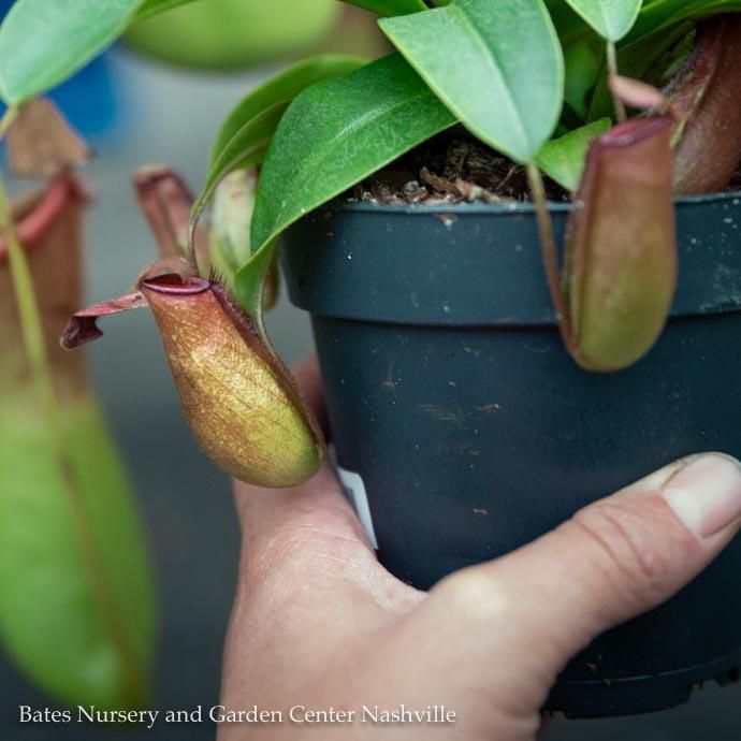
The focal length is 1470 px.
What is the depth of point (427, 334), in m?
0.288
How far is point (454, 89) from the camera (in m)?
0.253
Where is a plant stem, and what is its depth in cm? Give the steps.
Location: (549, 251)
Endpoints: (532, 163), (570, 348)
Size in the image = √((570 - 532)² + (348 - 163)²) = 189 px
Physical size ≈ 3.1 cm
Distance from the camera = focal length · physical size / size in the image = 1470 · 3.1 / 189 = 24.1 cm
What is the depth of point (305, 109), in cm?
29.7
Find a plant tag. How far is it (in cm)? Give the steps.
Location: (358, 499)
Endpoints: (333, 451), (377, 549)
Size in the image = √((377 - 333)² + (549 - 451)²) = 107 px
Physical size ≈ 2.4 cm
Distance from the camera = focal length · physical size / size in the image = 1470 · 2.4 / 107 = 33.0 cm
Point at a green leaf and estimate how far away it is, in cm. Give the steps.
Location: (337, 148)
Endpoints: (236, 277), (412, 71)
Size in the image = √((412 - 236)² + (277 - 71)²) = 271 px
Physical size ≈ 5.4 cm
Distance from the camera = focal length · physical size / size in the image = 1470 · 5.4 / 271 = 29.3 cm
